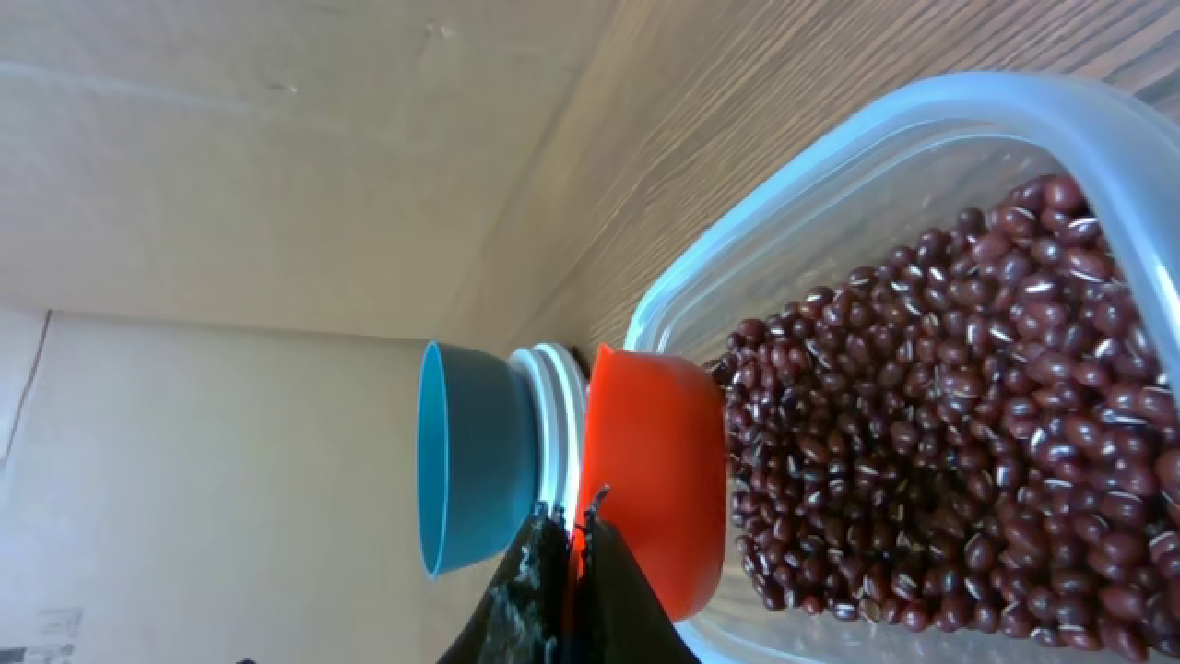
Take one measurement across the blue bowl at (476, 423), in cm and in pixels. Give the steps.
True size ≈ 14.1 cm
Opposite edges: (477, 351), (477, 561)
Apparent size = 561 - 351 = 210 px
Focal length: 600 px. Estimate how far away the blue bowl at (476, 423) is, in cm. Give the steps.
Depth = focal length × true size / apparent size = 600 × 14.1 / 210 = 40.3 cm
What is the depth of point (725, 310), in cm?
19.0
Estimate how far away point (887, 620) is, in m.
0.148
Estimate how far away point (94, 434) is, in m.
1.020
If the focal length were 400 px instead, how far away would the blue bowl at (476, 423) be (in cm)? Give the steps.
Depth = focal length × true size / apparent size = 400 × 14.1 / 210 = 26.9 cm
